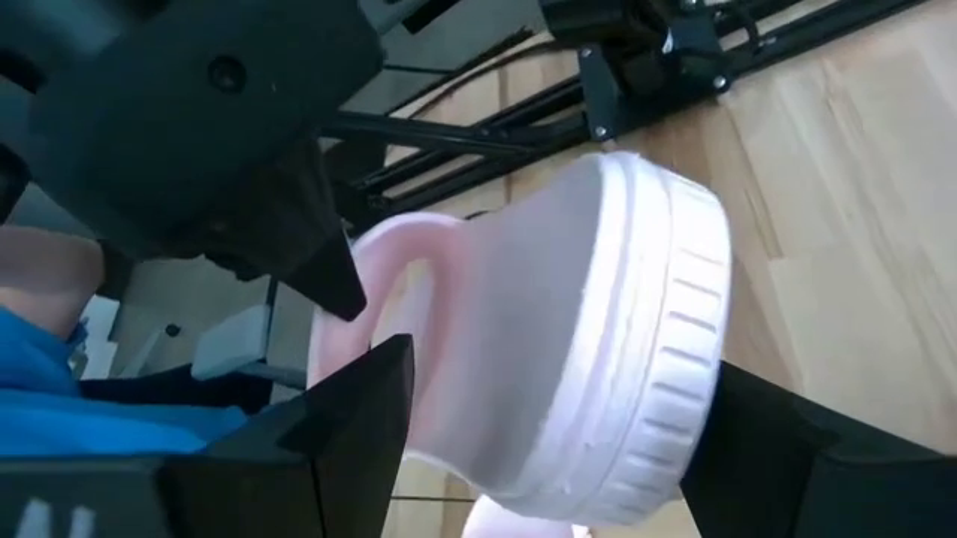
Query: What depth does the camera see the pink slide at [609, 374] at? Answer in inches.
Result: about 2.9 inches
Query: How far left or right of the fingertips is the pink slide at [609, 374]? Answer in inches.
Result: 0.3 inches to the right
